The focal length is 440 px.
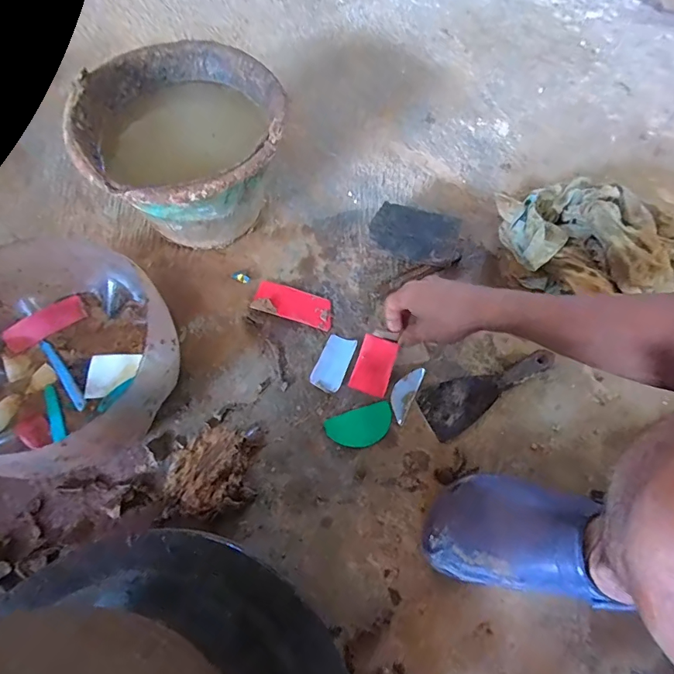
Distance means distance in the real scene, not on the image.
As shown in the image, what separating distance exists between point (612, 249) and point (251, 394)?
488 mm

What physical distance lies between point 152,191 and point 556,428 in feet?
1.79

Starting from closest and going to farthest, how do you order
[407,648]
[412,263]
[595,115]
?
[407,648] < [412,263] < [595,115]

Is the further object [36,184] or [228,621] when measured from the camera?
[36,184]

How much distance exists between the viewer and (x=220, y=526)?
1.565 feet

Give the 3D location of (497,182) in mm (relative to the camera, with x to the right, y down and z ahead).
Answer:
(261, -251, 713)

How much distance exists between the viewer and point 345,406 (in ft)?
1.78

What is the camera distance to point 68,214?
0.65m

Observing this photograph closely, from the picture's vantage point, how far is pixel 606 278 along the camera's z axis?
57.0 centimetres

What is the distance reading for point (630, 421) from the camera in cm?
56.2

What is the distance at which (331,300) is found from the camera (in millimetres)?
603

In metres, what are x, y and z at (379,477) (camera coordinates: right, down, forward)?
(0.049, 0.163, 0.510)

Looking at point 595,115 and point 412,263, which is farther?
point 595,115

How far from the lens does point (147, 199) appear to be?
0.47 metres

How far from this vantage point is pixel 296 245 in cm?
64.0

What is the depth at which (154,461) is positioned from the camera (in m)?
0.50

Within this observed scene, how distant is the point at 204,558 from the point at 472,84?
86.0 cm

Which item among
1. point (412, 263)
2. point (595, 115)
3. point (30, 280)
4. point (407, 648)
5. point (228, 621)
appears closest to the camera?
point (228, 621)

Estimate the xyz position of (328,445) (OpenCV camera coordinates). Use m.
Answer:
(-0.011, 0.130, 0.522)

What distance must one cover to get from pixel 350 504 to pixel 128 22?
0.94 metres

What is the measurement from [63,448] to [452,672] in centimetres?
43.1

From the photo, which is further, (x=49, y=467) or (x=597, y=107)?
(x=597, y=107)

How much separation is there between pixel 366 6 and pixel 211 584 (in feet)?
3.41
